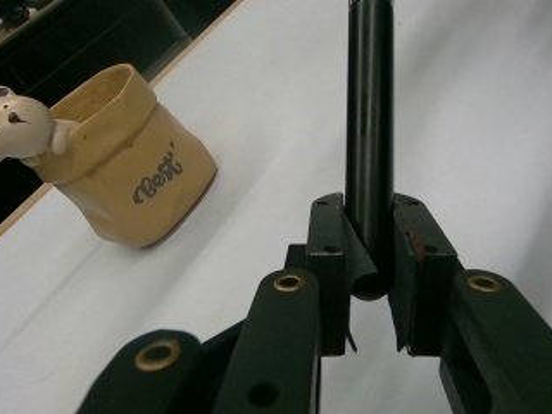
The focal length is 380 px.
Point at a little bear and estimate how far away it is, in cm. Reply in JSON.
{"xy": [16, 126], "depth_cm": 16.0}
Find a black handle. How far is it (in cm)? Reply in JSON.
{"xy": [371, 130], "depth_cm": 9.8}
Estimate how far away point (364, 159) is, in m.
0.098
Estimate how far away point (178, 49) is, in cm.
165.8
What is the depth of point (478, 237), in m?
0.144
